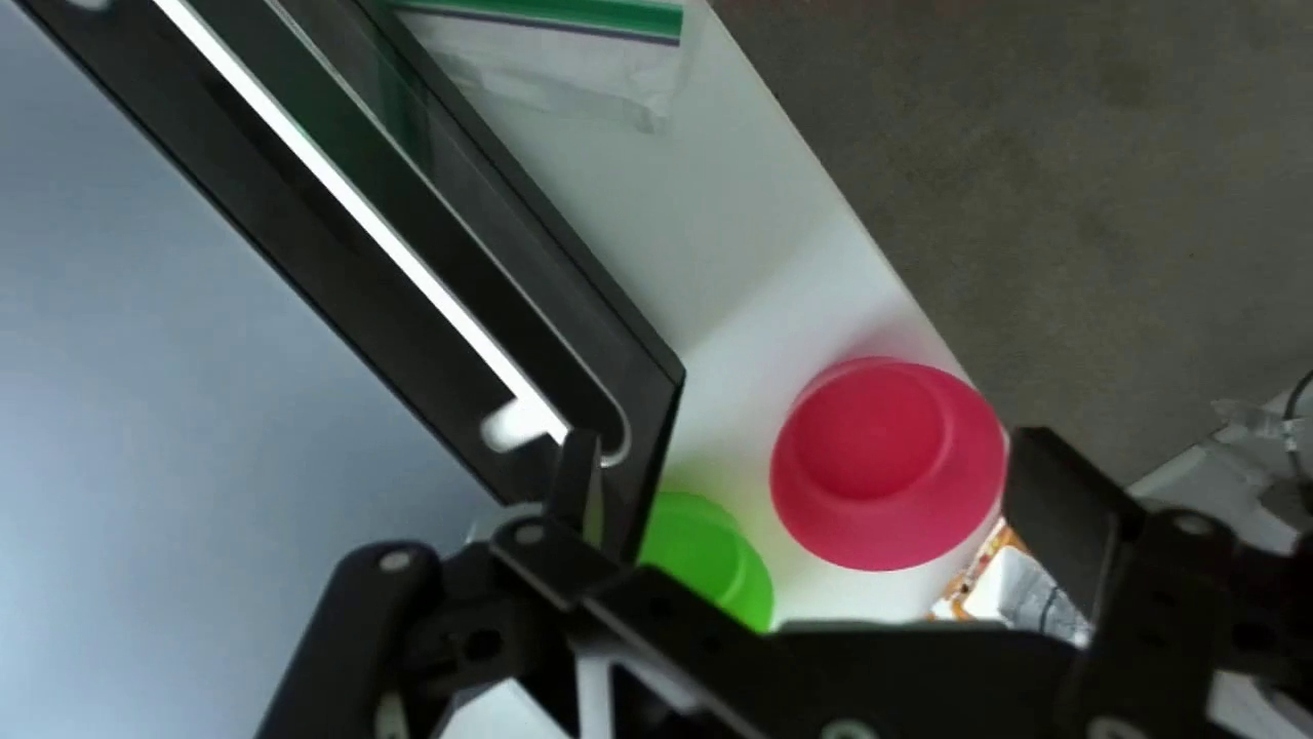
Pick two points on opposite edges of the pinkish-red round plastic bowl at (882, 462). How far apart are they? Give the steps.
Real span ≈ 11.6 cm
Edges: (865, 571), (912, 362)
Span in the image = √((912 − 865)² + (571 − 362)²) = 214 px
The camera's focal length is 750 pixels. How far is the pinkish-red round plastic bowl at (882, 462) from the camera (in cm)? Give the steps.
Depth = focal length × real span / span in the image = 750 × 11.6 / 214 = 40.7 cm
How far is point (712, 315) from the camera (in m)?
0.41
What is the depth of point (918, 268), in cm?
112.1
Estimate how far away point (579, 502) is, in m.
0.13
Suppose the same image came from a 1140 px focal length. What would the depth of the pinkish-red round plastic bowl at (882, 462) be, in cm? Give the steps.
Depth = focal length × real span / span in the image = 1140 × 11.6 / 214 = 61.8 cm
